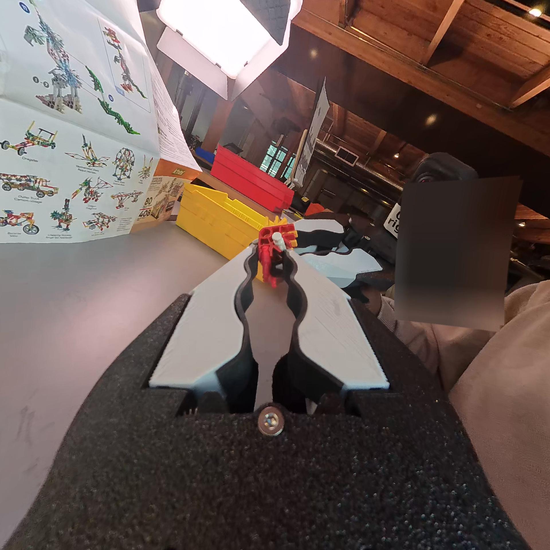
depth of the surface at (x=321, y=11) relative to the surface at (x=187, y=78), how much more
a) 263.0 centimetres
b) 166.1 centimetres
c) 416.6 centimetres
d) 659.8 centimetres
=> a) 263.0 centimetres
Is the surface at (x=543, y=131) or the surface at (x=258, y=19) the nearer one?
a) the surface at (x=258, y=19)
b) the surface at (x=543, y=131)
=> a) the surface at (x=258, y=19)
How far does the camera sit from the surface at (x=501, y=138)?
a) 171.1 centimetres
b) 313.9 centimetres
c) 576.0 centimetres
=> b) 313.9 centimetres
